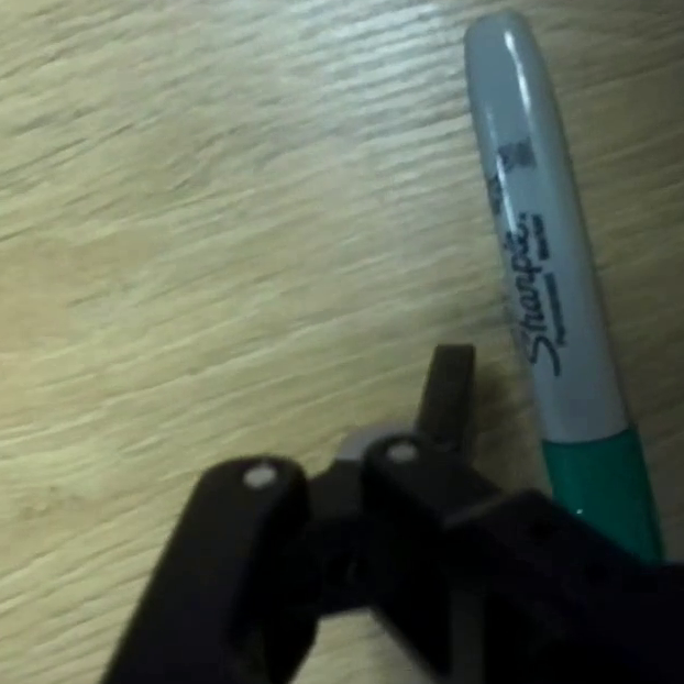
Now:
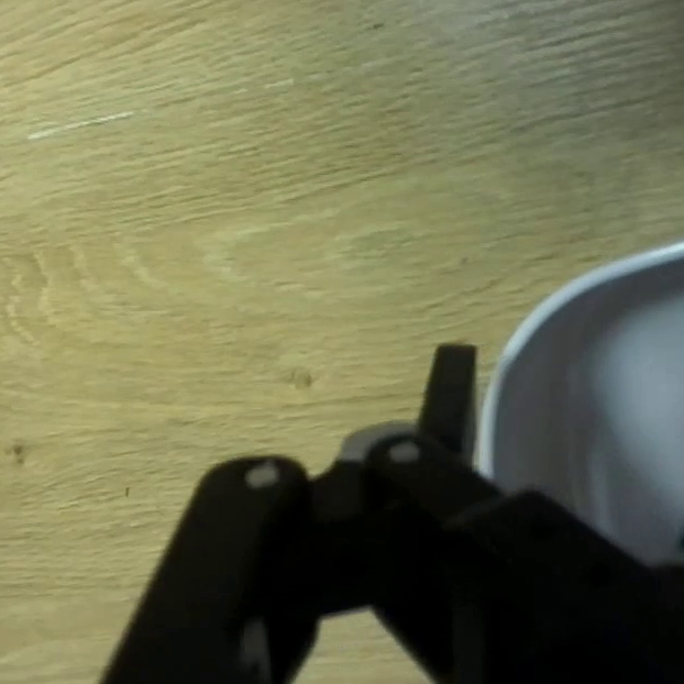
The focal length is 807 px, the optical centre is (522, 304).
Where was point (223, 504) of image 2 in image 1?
on the gripper
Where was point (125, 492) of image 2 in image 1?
out of view
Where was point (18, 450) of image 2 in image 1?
out of view
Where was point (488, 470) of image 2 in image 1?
moved
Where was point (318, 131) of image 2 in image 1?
out of view
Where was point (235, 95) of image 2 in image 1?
out of view
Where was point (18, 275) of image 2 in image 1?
out of view
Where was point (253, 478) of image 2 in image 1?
on the gripper
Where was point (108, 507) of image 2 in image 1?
out of view
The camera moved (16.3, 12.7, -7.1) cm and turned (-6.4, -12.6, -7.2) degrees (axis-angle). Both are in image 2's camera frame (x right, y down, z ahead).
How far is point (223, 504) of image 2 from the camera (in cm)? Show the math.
Match in image 1: it moves with the camera, so can't triangulate
Estimated depth ≈ 10.3 cm
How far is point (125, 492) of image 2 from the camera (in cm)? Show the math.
Match in image 1: out of view, so can't triangulate
Estimated depth ≈ 29.9 cm
